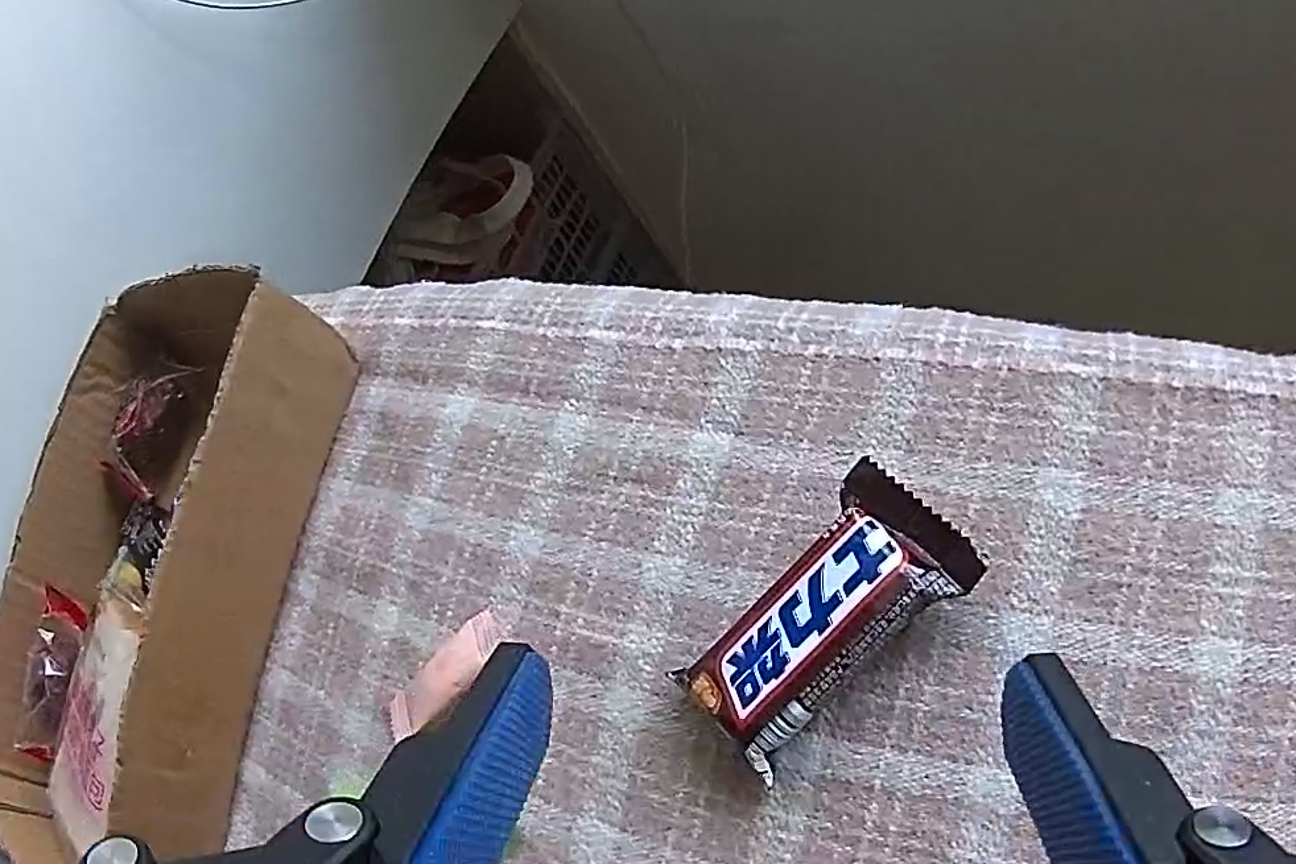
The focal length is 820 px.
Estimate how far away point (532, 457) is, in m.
0.252
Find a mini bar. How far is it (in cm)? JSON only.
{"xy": [830, 621], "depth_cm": 18.1}
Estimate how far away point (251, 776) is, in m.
0.241
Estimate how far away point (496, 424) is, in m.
0.262
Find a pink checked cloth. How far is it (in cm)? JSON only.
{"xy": [1159, 546], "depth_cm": 18.3}
